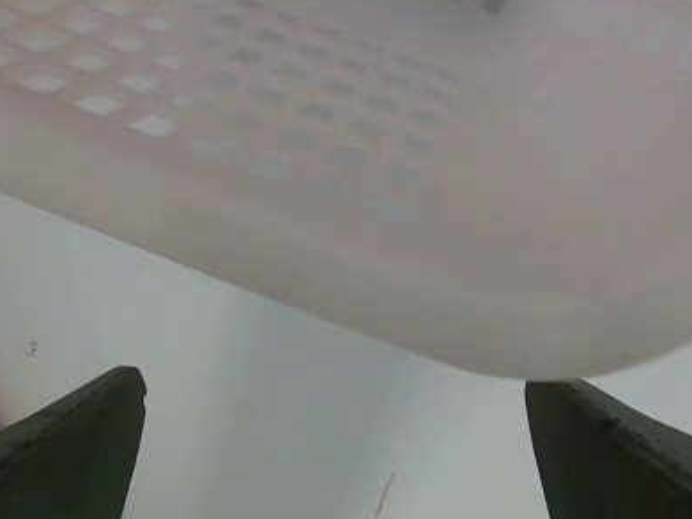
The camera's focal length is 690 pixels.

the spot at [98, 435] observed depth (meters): 0.120
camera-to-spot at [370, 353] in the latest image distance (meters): 0.224
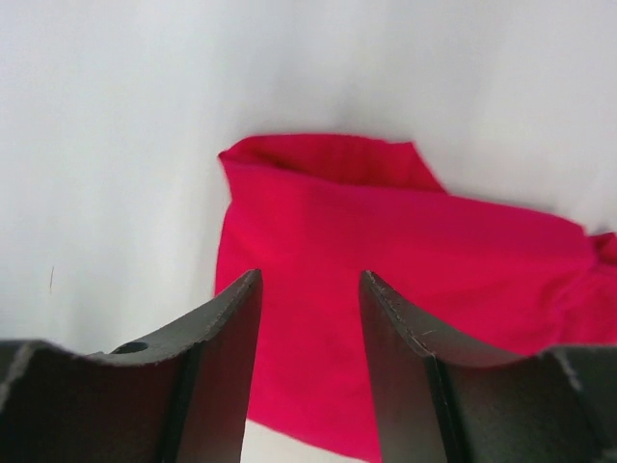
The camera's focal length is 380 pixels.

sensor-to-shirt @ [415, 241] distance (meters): 0.246
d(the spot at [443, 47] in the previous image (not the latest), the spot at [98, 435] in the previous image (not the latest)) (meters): 0.129
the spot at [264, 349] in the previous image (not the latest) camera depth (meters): 0.231
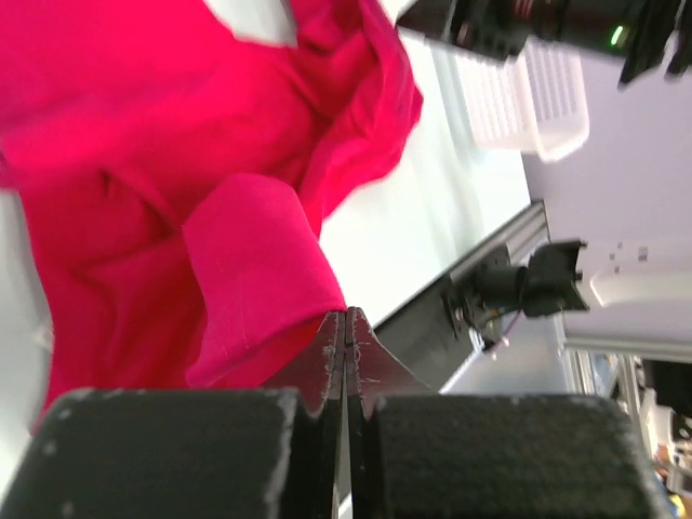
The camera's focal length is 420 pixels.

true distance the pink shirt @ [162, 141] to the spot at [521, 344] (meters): 0.643
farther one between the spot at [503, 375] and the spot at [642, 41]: spot at [503, 375]
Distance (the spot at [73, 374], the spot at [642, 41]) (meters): 0.406
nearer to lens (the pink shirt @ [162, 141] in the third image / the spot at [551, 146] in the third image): pink shirt @ [162, 141] in the third image
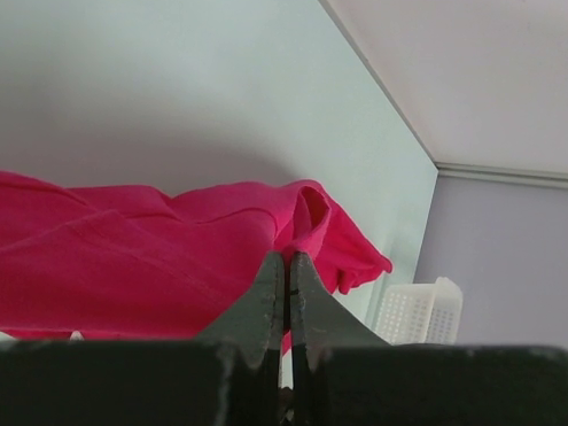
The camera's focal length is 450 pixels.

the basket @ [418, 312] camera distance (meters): 0.819
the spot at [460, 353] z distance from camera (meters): 0.034
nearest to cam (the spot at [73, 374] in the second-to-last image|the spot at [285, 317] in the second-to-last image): spot at [285, 317] in the second-to-last image
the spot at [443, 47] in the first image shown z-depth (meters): 0.185
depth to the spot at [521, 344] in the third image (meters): 0.720
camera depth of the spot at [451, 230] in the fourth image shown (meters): 1.067
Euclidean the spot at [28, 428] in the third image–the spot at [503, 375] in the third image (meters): 0.608
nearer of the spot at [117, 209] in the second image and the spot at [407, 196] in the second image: spot at [407, 196] in the second image
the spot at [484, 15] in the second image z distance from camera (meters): 0.241
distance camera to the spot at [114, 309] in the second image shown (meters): 0.312
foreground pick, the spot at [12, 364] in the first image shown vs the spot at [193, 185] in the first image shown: spot at [193, 185] in the first image shown
